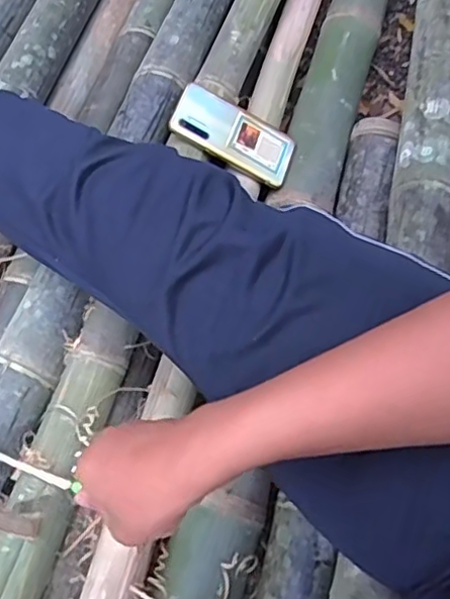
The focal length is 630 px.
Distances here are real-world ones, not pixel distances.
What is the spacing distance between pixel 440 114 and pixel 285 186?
0.661 ft

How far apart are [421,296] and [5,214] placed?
0.393 m

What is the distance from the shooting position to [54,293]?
0.657 metres

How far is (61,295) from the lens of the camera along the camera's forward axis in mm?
658

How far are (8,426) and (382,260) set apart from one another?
38.0 centimetres

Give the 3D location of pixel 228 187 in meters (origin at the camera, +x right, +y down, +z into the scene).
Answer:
(0.002, -0.098, 0.542)

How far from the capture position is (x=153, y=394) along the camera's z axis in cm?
67.5

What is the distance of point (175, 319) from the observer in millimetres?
511

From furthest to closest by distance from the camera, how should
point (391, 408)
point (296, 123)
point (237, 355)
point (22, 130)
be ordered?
point (296, 123), point (22, 130), point (237, 355), point (391, 408)

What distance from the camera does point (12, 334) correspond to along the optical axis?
65.1cm

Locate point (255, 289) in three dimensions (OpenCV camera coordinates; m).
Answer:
(0.023, -0.009, 0.486)

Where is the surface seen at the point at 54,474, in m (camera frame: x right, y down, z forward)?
(-0.159, 0.158, 0.615)

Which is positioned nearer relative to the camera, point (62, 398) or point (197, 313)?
point (197, 313)

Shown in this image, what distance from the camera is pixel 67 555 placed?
639 mm

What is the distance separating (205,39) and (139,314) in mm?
445

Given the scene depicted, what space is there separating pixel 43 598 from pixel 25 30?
0.645m

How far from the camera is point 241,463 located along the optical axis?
40.6 centimetres

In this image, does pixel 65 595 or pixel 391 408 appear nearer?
pixel 391 408

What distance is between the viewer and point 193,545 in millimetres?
639

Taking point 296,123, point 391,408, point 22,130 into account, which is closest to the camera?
point 391,408

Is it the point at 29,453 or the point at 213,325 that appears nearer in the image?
the point at 213,325

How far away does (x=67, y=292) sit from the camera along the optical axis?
25.98 inches

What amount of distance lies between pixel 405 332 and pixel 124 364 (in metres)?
0.352
